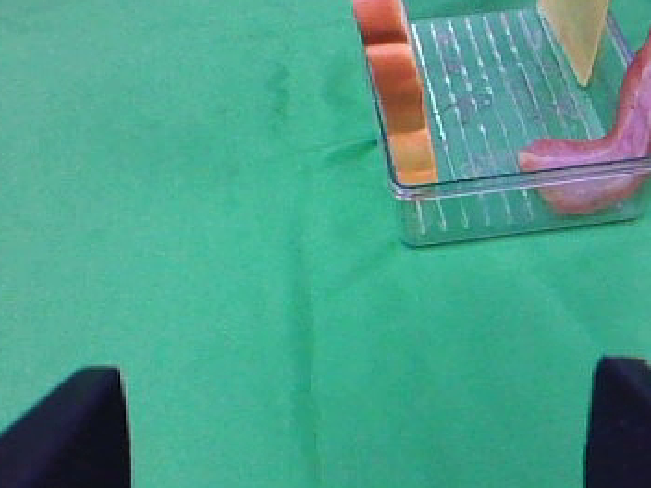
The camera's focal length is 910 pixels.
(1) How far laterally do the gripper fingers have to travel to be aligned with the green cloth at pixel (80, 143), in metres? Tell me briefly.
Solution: 0.144 metres left, approximately.
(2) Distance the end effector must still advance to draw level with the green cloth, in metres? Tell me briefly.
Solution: Estimated 0.378 metres.
